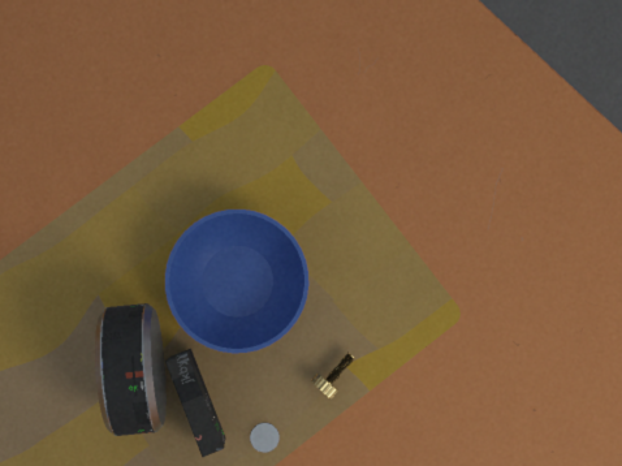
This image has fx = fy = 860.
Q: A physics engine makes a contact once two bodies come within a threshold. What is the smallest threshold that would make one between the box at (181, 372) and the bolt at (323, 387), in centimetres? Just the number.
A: 7.1
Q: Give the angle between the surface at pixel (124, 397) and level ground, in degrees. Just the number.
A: 20
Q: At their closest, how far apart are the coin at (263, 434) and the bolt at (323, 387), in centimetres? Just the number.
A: 4.2
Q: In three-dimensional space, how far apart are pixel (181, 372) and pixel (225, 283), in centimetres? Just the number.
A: 7.8
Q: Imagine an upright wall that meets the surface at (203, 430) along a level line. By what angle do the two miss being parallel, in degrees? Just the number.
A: 90
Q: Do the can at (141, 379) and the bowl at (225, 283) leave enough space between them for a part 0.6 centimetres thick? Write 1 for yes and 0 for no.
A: 1
